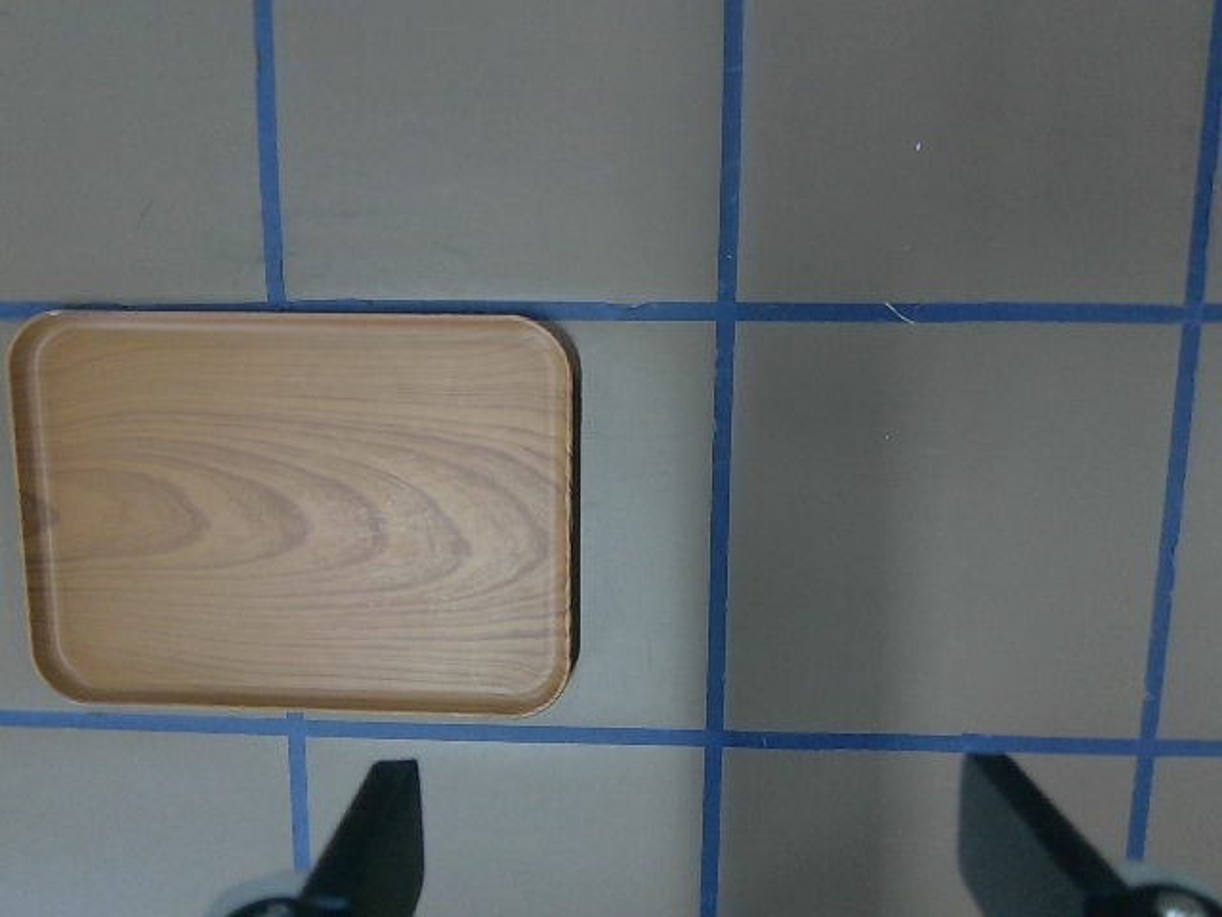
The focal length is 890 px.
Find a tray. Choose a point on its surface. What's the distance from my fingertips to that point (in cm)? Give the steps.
Where the fingertips would meet: pixel (685, 779), depth ≈ 16.0 cm
Tray: pixel (287, 511), depth ≈ 49.4 cm
Ahead = object depth − fingertip depth = 49.4 − 16.0 = 33.4 cm
Right of the fingertips ≈ -19.6 cm
Down from the fingertips ≈ -3.0 cm
Distance = √(ahead² + right² + down²) = √(33.4² + (-19.6)² + (-3.0)²) = 38.8 cm
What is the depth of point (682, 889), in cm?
51.9
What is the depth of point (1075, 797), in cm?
50.1
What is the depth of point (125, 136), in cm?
46.9
